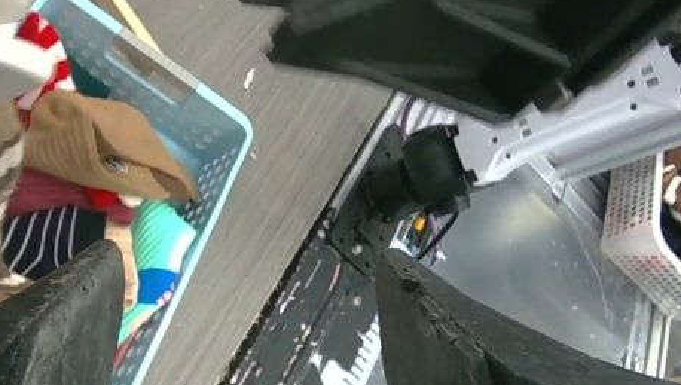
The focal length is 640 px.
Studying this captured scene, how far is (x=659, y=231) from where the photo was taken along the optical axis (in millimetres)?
931

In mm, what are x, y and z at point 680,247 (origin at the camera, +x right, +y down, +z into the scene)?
(475, 77, 975)

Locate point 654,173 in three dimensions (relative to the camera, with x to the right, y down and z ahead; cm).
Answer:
(44.2, -2.8, 97.6)

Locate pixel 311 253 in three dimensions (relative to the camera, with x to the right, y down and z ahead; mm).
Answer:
(-32, 63, 671)

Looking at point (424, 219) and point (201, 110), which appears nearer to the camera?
point (201, 110)

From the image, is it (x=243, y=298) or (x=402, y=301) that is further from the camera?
(x=243, y=298)

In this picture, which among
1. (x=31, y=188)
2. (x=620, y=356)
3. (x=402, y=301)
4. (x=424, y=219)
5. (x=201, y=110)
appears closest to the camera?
(x=402, y=301)

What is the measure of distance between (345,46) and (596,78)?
7.3 centimetres

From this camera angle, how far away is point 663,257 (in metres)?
0.930

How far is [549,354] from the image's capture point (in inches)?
3.32

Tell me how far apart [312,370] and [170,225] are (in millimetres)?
229

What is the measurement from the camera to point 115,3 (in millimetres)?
581

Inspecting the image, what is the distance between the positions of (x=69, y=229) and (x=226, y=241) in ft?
0.639

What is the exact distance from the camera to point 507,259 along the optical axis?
87.1cm

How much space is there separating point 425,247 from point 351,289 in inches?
5.10

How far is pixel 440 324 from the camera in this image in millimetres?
95

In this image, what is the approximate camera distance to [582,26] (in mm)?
163

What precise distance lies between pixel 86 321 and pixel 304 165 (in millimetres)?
600

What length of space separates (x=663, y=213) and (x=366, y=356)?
538 mm

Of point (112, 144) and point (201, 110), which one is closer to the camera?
point (112, 144)

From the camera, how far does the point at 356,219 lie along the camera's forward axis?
0.719 meters

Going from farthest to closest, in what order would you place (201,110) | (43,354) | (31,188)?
(201,110) → (31,188) → (43,354)

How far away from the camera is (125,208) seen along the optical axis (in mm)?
469
